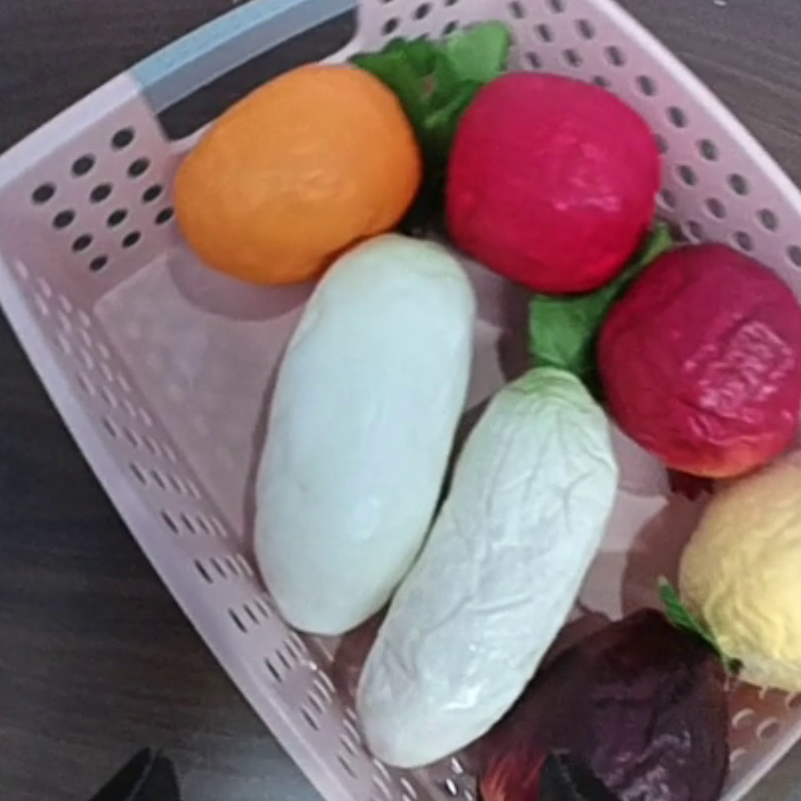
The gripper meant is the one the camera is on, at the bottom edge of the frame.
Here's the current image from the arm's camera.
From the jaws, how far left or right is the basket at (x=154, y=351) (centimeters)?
Around 8 cm to the left.
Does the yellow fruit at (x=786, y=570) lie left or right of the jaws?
Looks like right.
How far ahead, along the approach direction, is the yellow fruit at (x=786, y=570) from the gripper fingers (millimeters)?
66 mm from the fingertips.
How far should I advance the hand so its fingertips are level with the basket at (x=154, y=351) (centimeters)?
Around 17 cm forward.
